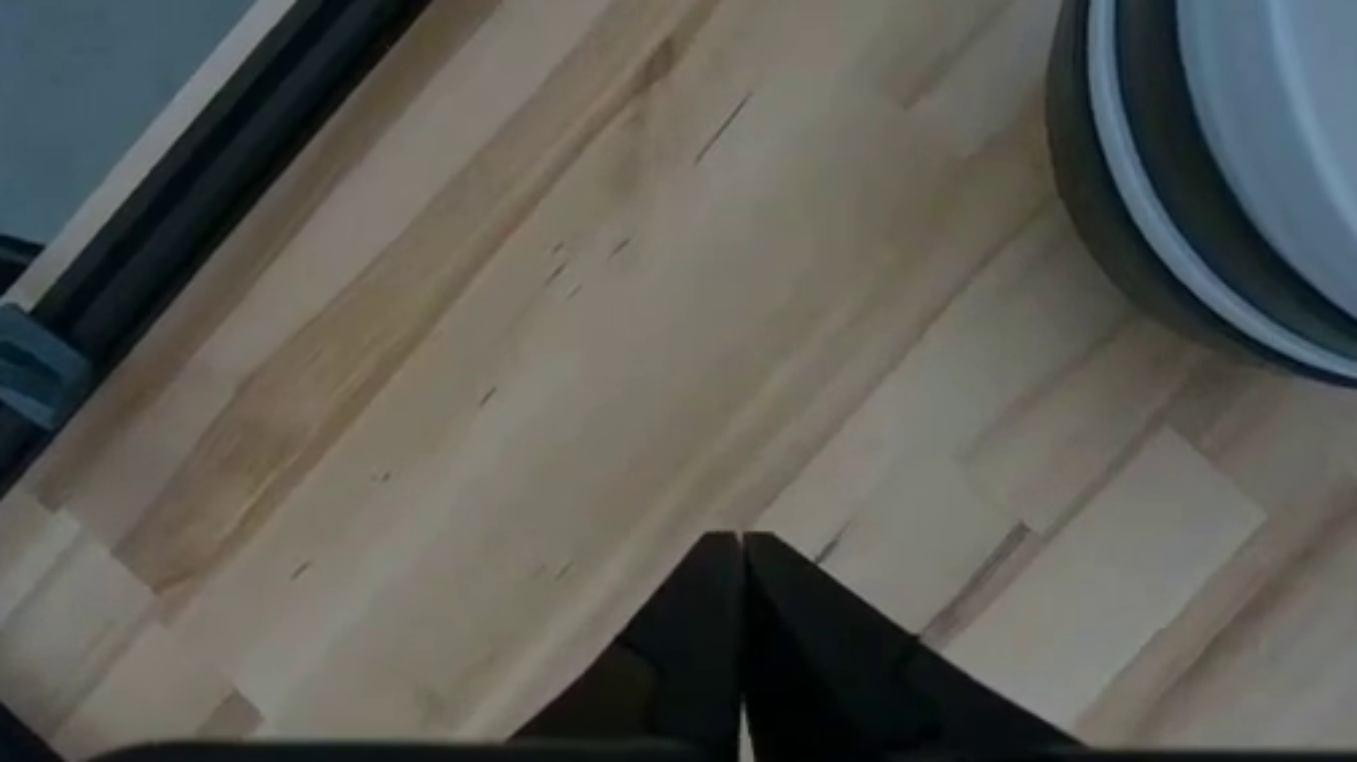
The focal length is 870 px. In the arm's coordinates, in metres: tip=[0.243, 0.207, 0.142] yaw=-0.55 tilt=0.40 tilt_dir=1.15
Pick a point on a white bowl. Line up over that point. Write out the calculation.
White bowl: at (1355, 143)
Going straight down, the gripper lands at: (739, 521)
Error right in the image ≈ 0.093 m
Error up in the image ≈ 0.063 m
Image right, in the arm's axes = (cos(yaw), sin(yaw)) = (cos(-0.55), sin(-0.55)) = (0.853, -0.523)
Image up, in the arm's axes = (-sin(yaw), cos(yaw)) = (0.523, 0.853)
Move = error right × image right + error up × image up = 0.093 × (0.853, -0.523) + 0.063 × (0.523, 0.853) = (0.112, 0.005) m
Target = tip + move = (0.243, 0.207) + (0.112, 0.005) = (0.355, 0.212) m
Distance to move = √(0.112² + 0.005²) = 0.112 m
Lined up to begin with (within 0.02 m)? 0.112 ≥ 0.02, so no
